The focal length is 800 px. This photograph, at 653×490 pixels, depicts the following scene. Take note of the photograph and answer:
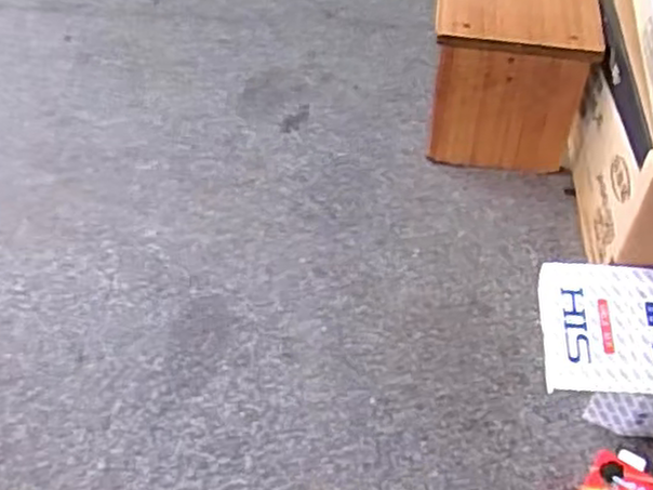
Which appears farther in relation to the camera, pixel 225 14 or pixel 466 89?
pixel 225 14

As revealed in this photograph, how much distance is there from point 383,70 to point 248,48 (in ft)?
0.66

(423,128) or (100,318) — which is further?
(423,128)

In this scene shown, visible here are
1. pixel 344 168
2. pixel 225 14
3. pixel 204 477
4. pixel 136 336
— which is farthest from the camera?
pixel 225 14

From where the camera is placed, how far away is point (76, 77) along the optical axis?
1.16 metres

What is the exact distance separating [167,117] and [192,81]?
0.07 meters

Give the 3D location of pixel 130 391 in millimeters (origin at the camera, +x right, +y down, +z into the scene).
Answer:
(-201, 151, 866)

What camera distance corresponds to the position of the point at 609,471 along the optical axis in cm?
74.2

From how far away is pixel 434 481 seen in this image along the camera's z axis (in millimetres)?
798

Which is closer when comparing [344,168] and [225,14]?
[344,168]

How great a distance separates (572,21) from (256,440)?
22.96 inches

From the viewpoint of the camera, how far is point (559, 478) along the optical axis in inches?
31.41

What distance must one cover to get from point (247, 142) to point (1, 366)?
404 millimetres

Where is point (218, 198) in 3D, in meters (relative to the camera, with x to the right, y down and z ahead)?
(-0.133, -0.060, 1.027)

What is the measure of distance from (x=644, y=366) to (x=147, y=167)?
0.65 metres

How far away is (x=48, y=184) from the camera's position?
103.8 centimetres

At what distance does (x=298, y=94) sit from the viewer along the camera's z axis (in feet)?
3.71

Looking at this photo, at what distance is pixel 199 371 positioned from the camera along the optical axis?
0.88 meters

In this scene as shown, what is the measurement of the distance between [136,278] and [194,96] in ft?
1.00

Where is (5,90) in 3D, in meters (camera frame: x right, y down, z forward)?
(-0.437, -0.214, 1.146)

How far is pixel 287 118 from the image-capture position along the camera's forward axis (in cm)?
110.5

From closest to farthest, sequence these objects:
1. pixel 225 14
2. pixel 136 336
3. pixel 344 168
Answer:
pixel 136 336
pixel 344 168
pixel 225 14

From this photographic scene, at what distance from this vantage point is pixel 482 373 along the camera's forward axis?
871 mm
